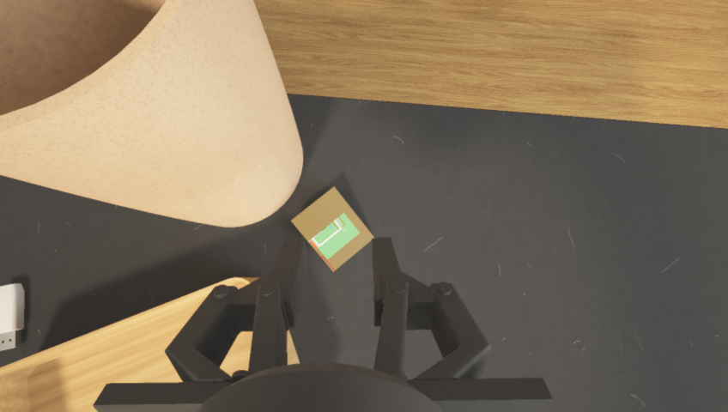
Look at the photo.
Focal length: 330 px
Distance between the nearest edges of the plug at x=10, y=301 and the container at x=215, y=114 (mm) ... 128 mm
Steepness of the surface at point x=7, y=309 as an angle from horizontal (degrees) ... 1°
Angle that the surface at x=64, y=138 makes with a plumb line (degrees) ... 0°
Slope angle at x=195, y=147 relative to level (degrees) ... 89°
